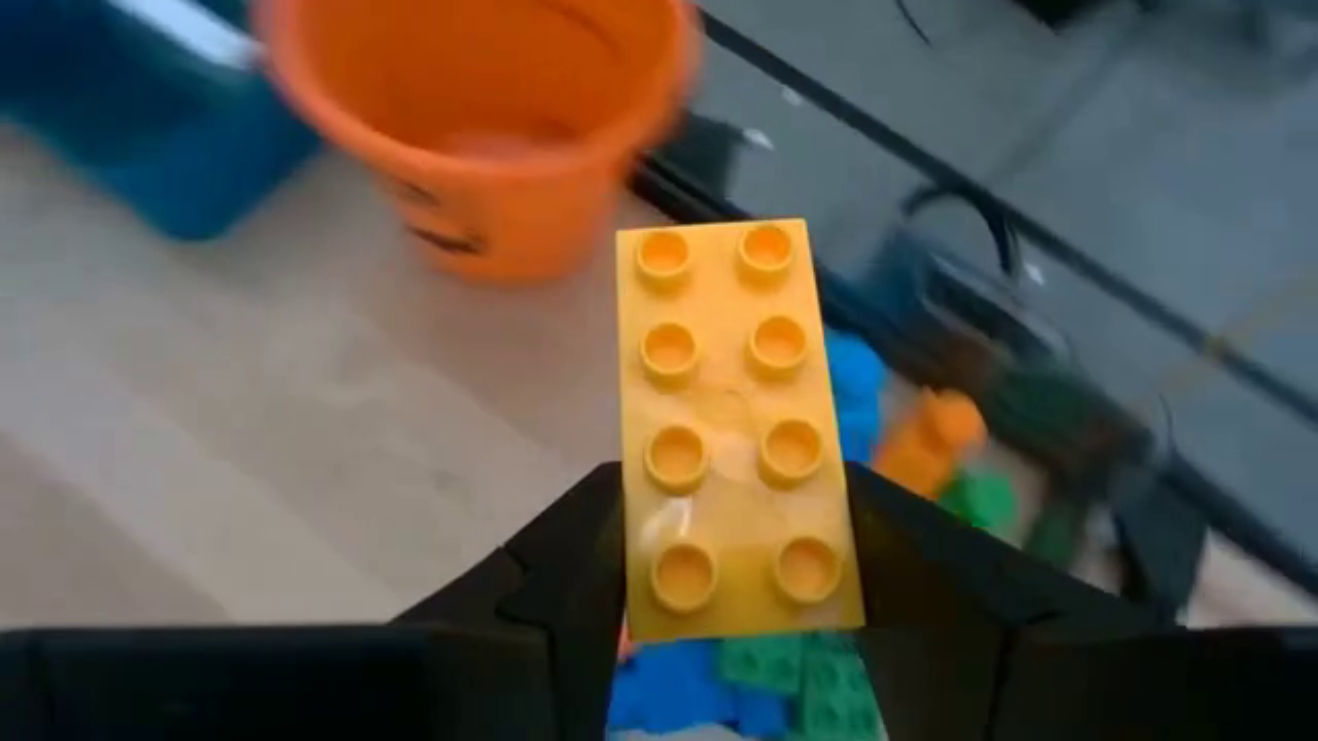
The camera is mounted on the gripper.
The real-world length of the yellow brick comes to approximately 6.3 centimeters.
The width of the yellow brick is 3.2 centimeters.
In camera coordinates, the yellow brick has a depth of 9.8 centimeters.
